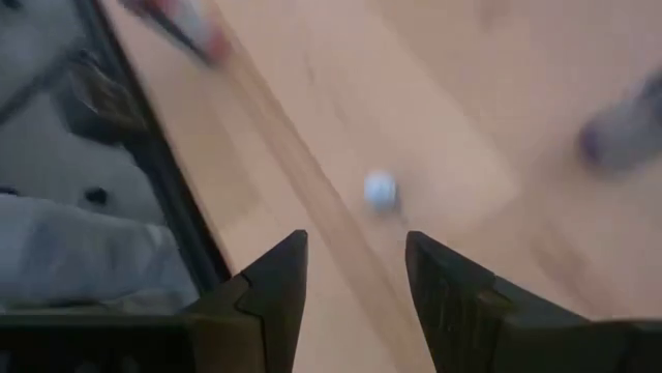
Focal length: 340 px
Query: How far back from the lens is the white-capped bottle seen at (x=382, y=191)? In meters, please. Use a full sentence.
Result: From the viewpoint of this photo, the white-capped bottle seen at (x=382, y=191) is 0.192 meters away.
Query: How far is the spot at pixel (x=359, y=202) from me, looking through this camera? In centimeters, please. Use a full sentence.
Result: Looking through the camera, the spot at pixel (x=359, y=202) is about 22.4 centimeters away.
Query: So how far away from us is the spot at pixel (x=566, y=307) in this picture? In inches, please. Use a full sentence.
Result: The spot at pixel (x=566, y=307) is at a depth of 7.1 inches.
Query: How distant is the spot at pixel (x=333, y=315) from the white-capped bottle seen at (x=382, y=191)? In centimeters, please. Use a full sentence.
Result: Measured point to point, the white-capped bottle seen at (x=382, y=191) and the spot at pixel (x=333, y=315) are 9.0 centimeters apart.
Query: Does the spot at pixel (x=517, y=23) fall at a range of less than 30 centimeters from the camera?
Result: Yep.
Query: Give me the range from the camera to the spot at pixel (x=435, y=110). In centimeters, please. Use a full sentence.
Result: The spot at pixel (x=435, y=110) sits 21.7 centimeters from the camera.
